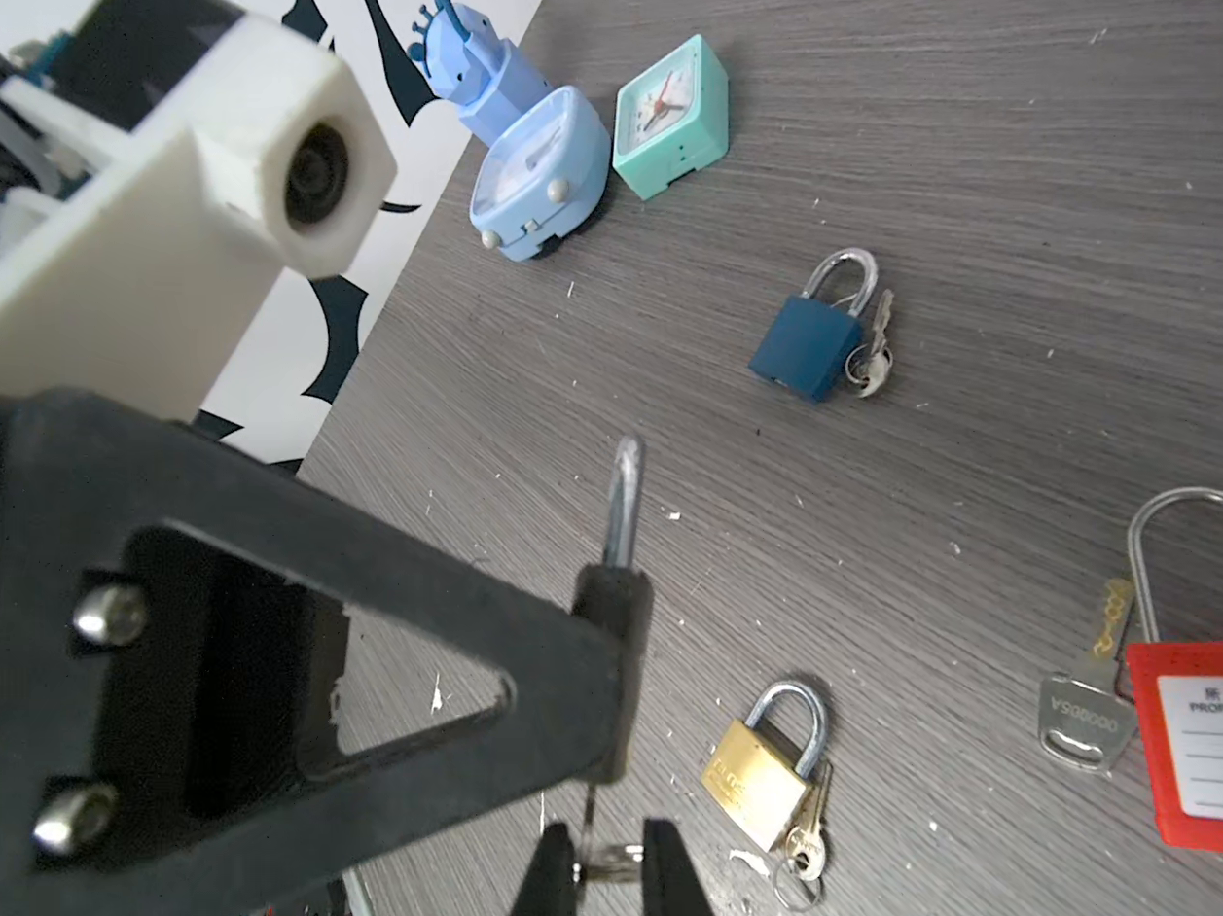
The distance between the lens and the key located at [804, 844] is 22.4 cm.
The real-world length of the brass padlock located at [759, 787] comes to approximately 5.2 cm.
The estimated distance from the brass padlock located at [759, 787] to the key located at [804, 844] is 2.2 cm.
